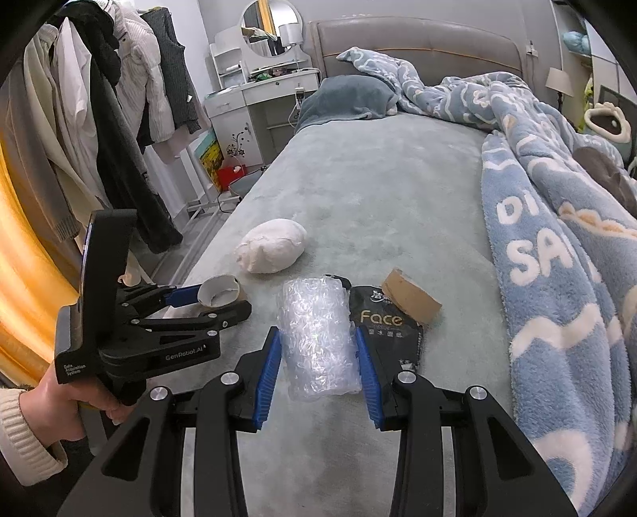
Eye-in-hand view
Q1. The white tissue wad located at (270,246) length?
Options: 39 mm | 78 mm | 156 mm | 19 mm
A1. 78 mm

